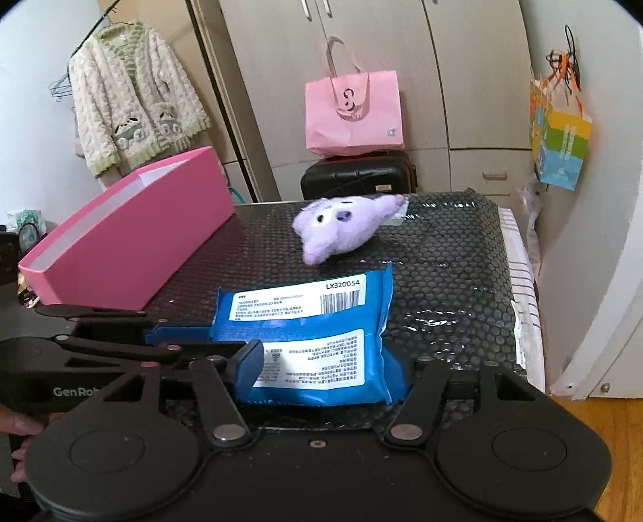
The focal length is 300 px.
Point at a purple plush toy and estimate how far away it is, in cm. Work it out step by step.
Pixel: (336, 225)
Edges: (301, 239), (403, 197)
Size in pixels = √((403 − 301)² + (239 − 197)²) = 110 px
Physical size ≈ 10.3 cm
Depth = focal length × physical size / size in pixels = 300 × 10.3 / 110 = 28.1 cm
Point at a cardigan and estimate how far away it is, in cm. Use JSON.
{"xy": [139, 107], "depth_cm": 85.6}
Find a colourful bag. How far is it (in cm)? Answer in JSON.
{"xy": [353, 113], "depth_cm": 82.2}
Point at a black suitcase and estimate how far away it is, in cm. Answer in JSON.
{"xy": [382, 171], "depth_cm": 83.2}
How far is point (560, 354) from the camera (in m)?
0.641
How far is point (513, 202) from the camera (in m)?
0.930
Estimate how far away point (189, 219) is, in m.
0.351
